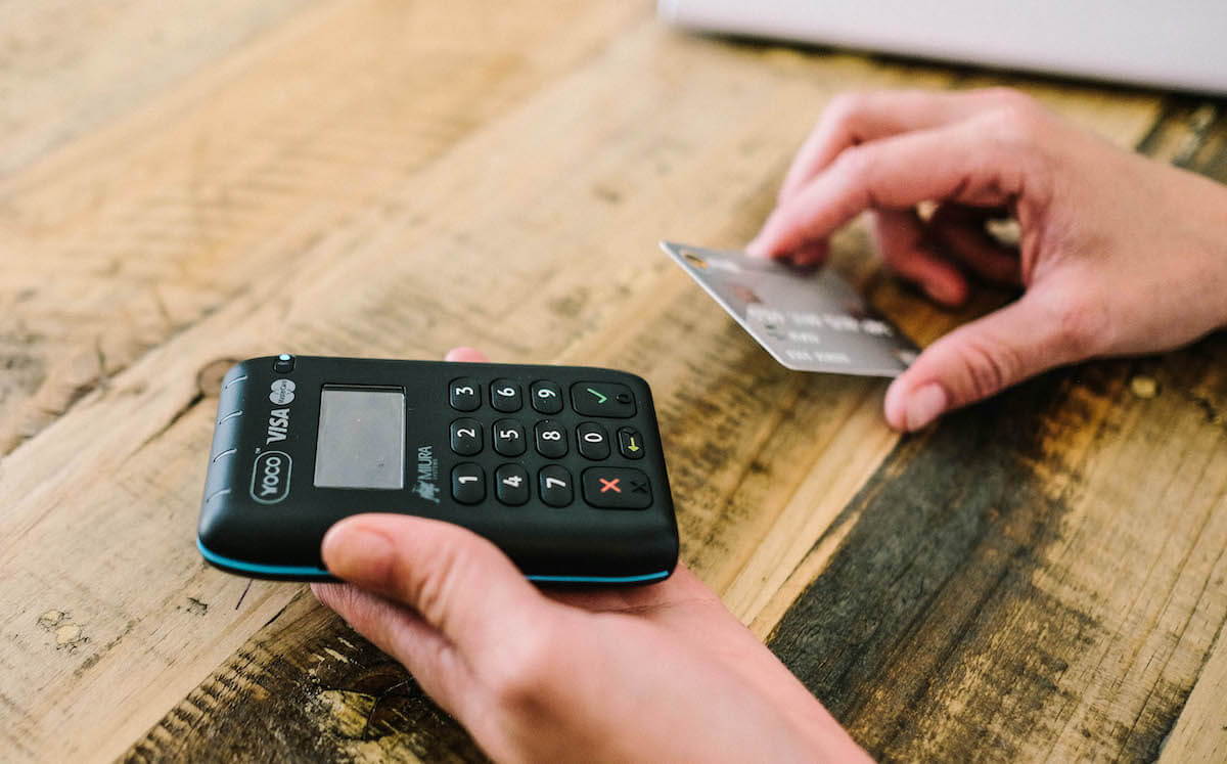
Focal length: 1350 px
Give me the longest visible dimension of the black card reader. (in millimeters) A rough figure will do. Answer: Approximately 98 mm.
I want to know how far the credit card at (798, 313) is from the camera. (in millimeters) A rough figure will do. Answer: 361 mm or so.
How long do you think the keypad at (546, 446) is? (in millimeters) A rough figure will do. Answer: Somewhere around 43 mm.
